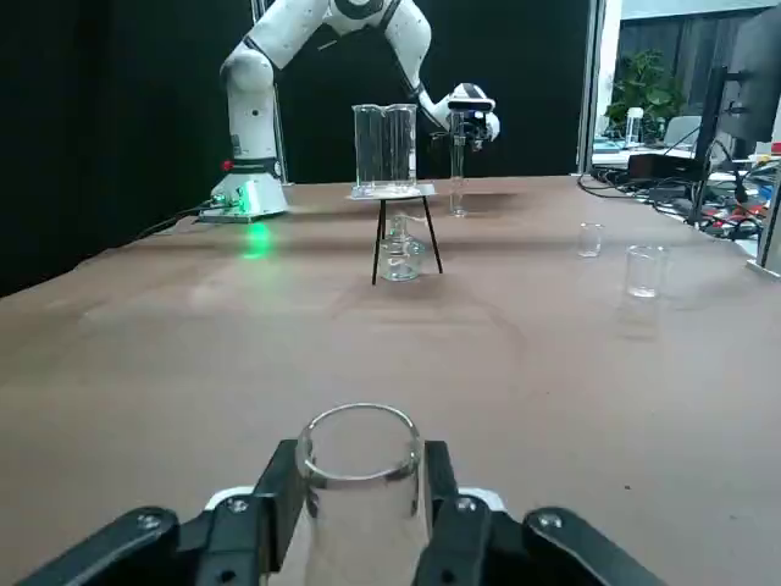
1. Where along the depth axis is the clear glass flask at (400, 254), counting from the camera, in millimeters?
Looks like 710 mm.
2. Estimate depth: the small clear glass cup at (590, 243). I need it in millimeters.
Its depth is about 800 mm.
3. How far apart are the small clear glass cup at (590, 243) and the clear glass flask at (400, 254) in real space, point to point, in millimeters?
337 mm or so.
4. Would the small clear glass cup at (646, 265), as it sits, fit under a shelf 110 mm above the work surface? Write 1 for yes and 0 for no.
1
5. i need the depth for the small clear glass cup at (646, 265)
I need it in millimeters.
Somewhere near 610 mm.
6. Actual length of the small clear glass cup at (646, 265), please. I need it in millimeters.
It's about 70 mm long.
